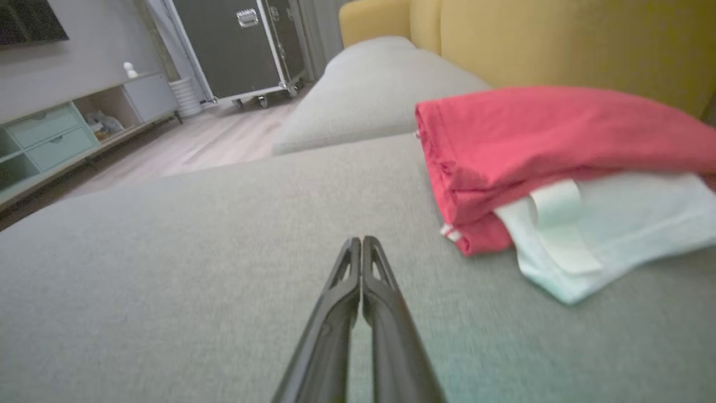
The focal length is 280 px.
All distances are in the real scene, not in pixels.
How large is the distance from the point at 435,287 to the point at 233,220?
0.659 ft

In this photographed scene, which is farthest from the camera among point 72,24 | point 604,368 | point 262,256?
point 72,24

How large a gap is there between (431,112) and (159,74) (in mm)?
3169

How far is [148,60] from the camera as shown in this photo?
2770mm

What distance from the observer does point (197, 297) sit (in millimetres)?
200

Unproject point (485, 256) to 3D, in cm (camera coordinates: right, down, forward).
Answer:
(8.6, 2.2, 18.5)

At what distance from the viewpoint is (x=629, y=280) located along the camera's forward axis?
156 millimetres

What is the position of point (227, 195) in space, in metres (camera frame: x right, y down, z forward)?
(-0.150, -0.032, 0.317)

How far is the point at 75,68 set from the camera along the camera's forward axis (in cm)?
205.6

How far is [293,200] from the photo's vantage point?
28.1 cm

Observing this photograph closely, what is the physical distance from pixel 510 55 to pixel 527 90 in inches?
20.46

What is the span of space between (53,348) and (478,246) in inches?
12.23

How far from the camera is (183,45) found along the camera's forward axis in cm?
317.3

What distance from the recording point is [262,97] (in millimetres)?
2557

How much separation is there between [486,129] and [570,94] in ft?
0.236

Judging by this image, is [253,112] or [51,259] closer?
[51,259]

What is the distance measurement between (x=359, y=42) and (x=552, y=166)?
278.3cm

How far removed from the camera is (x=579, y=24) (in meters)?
0.425

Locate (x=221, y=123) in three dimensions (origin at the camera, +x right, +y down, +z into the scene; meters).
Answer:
(-1.187, -0.869, 2.390)

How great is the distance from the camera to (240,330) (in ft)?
0.569

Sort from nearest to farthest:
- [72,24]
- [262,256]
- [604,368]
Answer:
[604,368]
[262,256]
[72,24]

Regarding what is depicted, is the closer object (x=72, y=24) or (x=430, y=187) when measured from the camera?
(x=430, y=187)

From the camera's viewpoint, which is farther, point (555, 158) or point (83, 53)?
point (83, 53)
